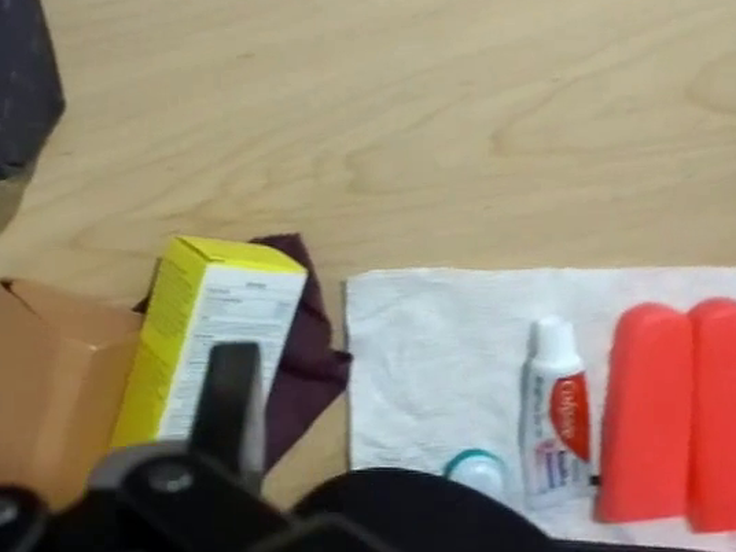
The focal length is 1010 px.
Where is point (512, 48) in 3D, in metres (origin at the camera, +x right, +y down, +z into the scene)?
(0.063, -0.100, 0.444)

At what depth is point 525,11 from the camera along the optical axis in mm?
441

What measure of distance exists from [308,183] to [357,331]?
0.072 metres

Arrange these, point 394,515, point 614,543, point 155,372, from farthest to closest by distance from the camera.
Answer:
point 614,543, point 394,515, point 155,372

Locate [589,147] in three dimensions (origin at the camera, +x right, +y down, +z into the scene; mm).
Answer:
(101, -59, 461)

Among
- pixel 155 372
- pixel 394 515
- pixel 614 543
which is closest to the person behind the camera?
pixel 155 372

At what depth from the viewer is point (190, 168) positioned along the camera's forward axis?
43.5 cm

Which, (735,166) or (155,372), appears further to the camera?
(735,166)

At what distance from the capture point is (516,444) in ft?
1.607

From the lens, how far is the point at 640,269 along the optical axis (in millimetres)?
478

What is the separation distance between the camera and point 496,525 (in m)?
0.457

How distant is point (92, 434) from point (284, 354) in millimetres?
87

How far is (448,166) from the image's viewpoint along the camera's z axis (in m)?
0.453

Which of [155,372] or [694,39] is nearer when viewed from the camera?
[155,372]

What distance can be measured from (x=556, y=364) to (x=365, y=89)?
15.3 centimetres

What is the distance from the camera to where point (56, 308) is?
417 mm

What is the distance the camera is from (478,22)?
43.9 cm

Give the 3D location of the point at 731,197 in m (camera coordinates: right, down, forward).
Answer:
(0.171, -0.037, 0.479)

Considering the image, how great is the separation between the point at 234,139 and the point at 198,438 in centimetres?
31.9

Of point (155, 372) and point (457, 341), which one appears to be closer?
point (155, 372)

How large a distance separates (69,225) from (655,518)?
0.310 m

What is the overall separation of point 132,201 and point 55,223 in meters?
0.034

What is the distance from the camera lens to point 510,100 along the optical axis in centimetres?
45.0
